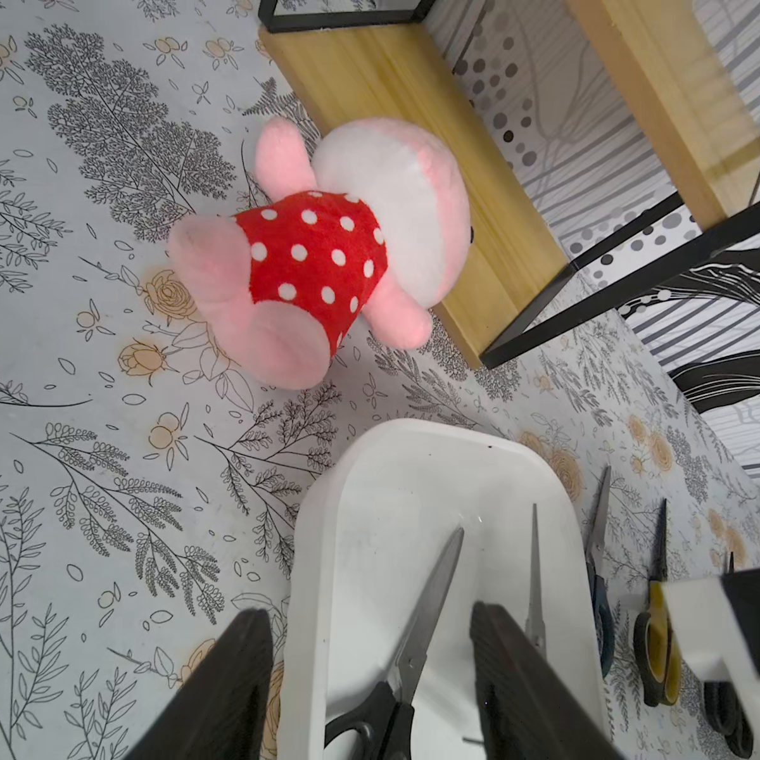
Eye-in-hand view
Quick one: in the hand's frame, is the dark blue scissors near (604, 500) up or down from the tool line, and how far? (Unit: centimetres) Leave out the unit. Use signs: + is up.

-15.9

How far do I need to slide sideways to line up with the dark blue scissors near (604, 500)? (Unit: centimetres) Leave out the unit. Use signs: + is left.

-20.3

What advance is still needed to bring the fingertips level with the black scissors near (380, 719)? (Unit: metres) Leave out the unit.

0.056

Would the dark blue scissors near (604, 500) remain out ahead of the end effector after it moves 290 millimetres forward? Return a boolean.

false

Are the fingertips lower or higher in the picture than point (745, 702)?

higher

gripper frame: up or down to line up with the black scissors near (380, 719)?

down

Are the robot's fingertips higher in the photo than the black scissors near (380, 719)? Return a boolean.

true

